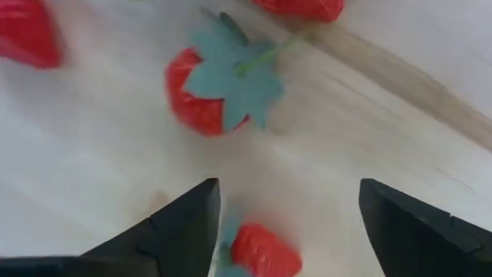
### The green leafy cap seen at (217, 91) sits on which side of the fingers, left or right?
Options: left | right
left

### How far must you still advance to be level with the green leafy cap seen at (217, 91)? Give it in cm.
0.6 cm

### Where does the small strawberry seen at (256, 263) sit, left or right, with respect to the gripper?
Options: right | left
left

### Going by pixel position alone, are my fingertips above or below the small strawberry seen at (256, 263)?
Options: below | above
above

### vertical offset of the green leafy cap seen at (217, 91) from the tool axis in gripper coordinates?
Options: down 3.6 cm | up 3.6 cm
up 3.6 cm

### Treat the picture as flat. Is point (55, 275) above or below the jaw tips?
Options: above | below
below

